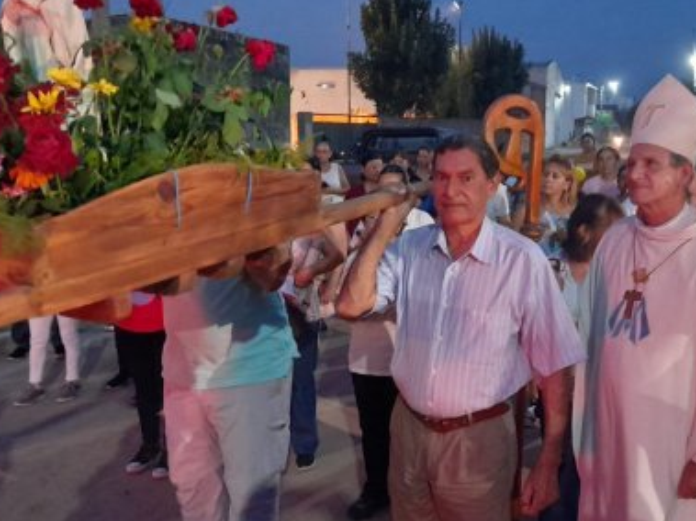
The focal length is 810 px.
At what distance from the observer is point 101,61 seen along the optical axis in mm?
2137

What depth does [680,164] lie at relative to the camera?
319 centimetres

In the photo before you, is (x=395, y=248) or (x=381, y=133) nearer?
(x=395, y=248)

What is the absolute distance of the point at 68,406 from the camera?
6.96 meters

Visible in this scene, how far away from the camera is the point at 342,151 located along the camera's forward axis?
32493 millimetres

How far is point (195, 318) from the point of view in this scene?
3704mm

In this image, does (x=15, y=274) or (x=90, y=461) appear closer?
(x=15, y=274)

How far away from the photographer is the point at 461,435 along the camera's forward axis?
3000 millimetres

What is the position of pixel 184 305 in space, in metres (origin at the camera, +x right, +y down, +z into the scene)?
(-0.73, 0.20, 3.74)

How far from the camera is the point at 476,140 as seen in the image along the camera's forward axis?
3146 mm

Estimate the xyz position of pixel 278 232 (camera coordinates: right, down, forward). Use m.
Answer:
(-0.19, -0.08, 2.31)

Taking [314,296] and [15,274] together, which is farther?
[314,296]

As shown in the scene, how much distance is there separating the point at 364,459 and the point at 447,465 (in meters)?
2.30

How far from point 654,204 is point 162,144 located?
2031 millimetres

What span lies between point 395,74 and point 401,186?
3791 centimetres

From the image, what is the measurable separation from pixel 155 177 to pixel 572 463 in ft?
10.9

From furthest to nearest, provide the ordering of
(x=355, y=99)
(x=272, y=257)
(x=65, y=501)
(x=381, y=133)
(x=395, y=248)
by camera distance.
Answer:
1. (x=355, y=99)
2. (x=381, y=133)
3. (x=65, y=501)
4. (x=395, y=248)
5. (x=272, y=257)

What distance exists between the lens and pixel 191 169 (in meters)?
1.96

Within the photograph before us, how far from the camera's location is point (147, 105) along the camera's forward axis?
7.00 feet

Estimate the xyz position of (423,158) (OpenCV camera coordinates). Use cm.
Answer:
(114, -155, 1225)

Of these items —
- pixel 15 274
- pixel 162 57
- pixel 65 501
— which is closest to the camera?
pixel 15 274

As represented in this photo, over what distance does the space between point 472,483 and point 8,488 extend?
3.68 m

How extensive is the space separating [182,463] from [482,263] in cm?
173
